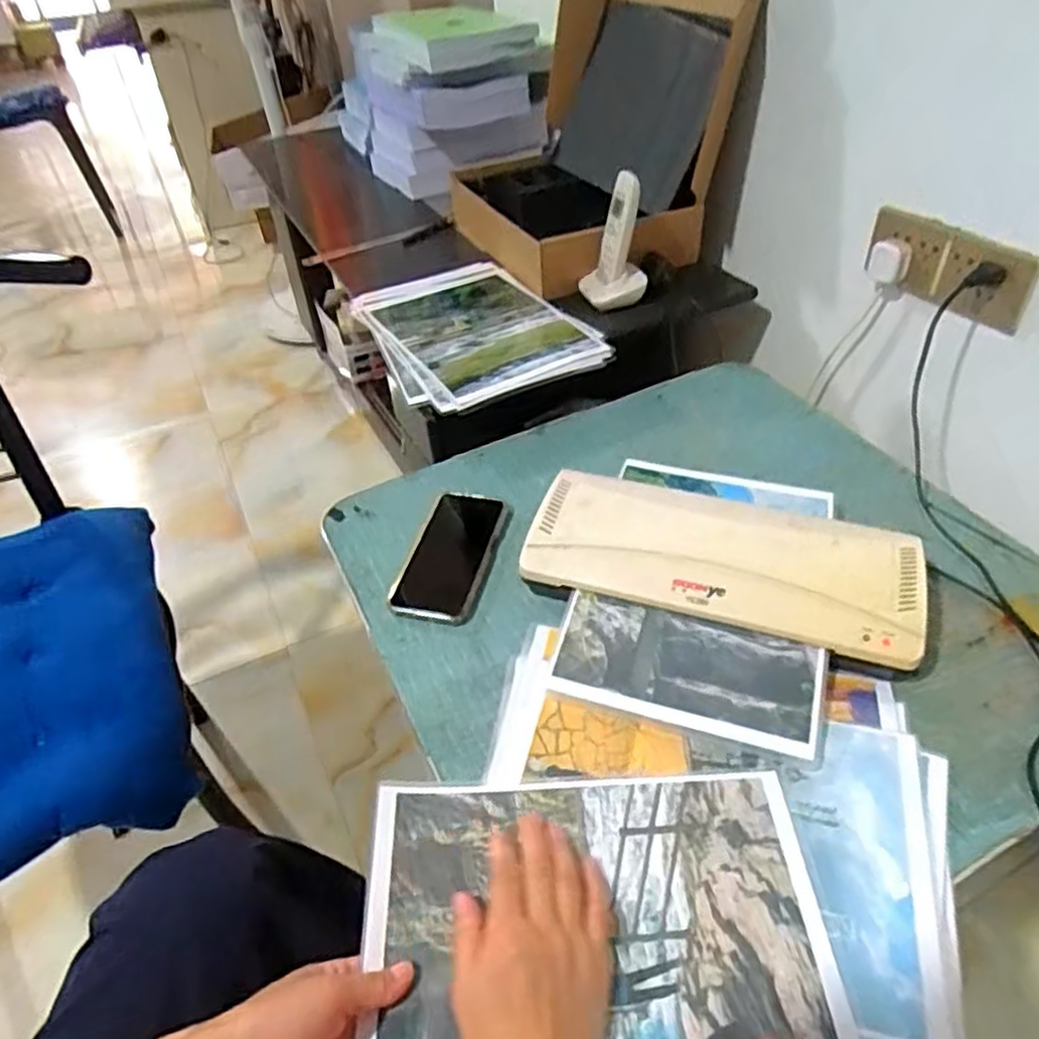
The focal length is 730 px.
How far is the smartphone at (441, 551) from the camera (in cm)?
72.0
